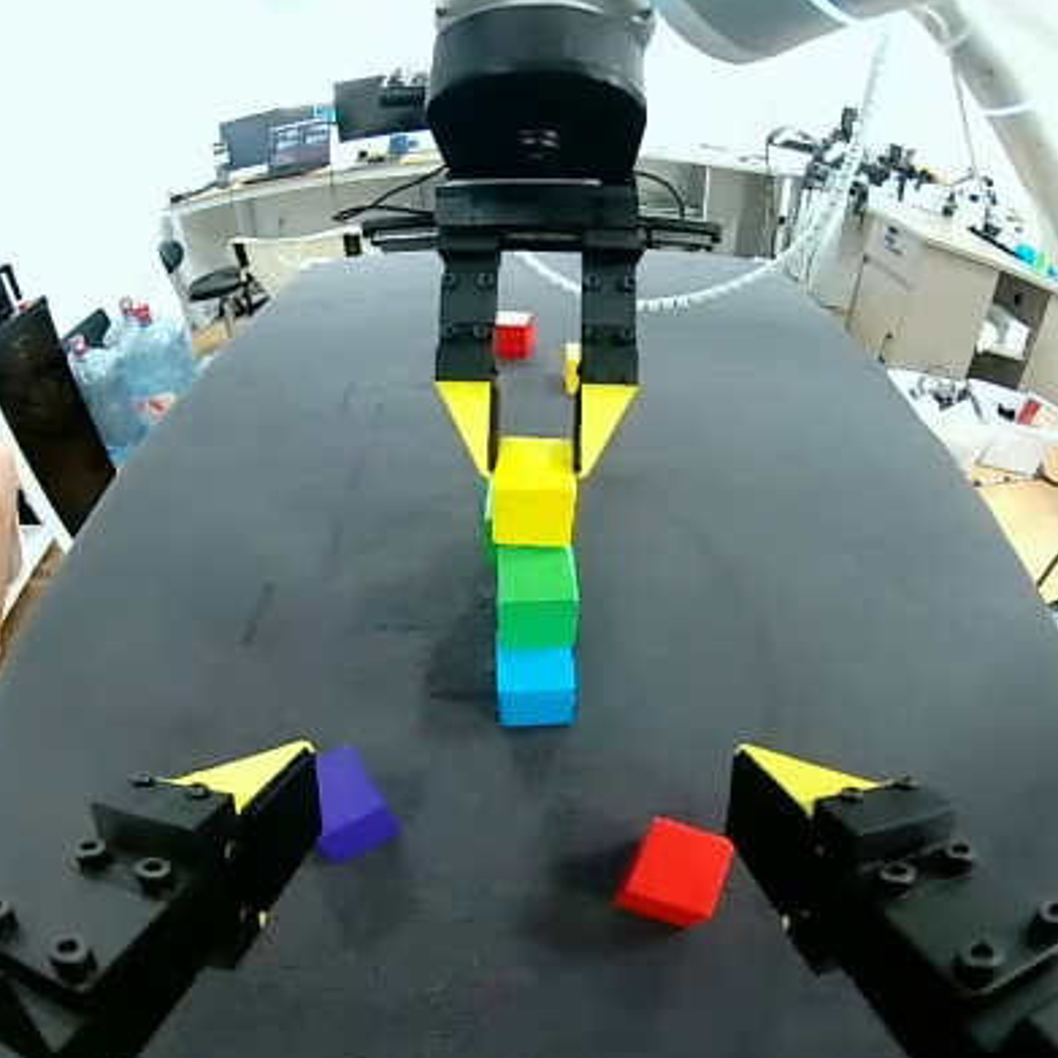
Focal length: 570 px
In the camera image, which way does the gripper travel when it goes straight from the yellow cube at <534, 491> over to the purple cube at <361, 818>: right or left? left
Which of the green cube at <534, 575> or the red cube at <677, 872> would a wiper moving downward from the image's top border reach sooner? the green cube
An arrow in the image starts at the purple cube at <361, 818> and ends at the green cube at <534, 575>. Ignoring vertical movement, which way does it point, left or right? right
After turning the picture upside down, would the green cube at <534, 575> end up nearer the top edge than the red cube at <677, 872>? no
